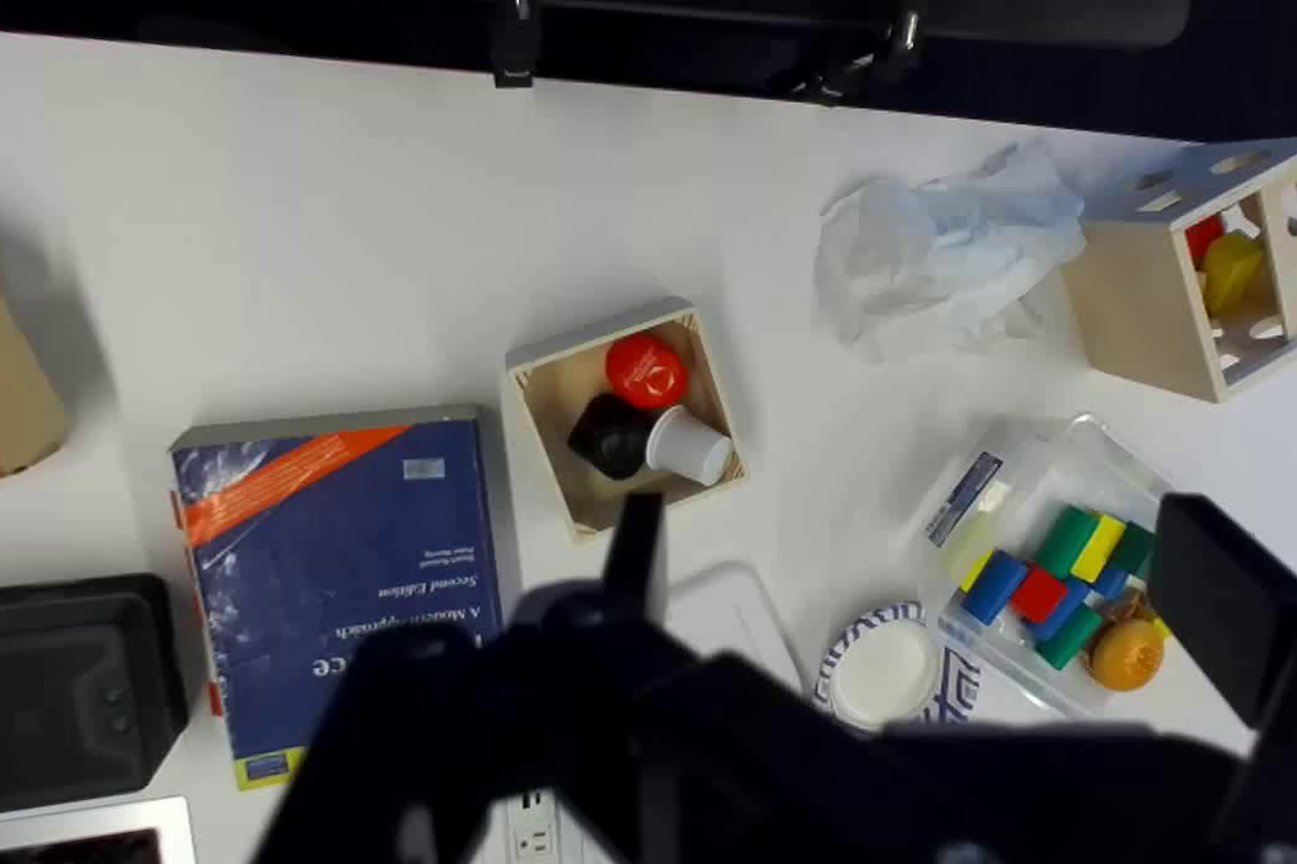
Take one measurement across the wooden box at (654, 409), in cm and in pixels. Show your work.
Actual span ≈ 13.3 cm
Edge pixels: (541, 447), (718, 388)
Span in pixels = √((718 − 541)² + (447 − 388)²) = 187 px
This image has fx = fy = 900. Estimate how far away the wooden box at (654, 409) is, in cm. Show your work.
Depth = focal length × actual span / span in pixels = 900 × 13.3 / 187 = 64.0 cm
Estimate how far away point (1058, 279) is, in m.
0.736
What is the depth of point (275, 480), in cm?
56.6
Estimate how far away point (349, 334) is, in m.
0.607
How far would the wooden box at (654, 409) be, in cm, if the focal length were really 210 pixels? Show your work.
Depth = focal length × actual span / span in pixels = 210 × 13.3 / 187 = 14.9 cm
